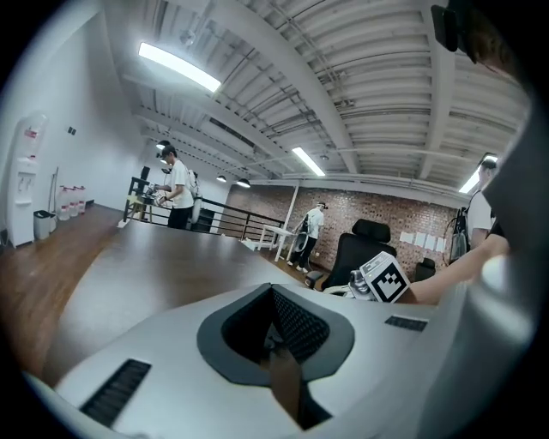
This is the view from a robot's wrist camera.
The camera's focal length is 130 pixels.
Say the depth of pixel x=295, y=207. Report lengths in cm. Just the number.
459.3
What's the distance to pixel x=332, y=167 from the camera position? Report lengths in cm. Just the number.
370.5
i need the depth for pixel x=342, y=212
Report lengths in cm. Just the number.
344.9
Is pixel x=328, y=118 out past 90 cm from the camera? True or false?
True.
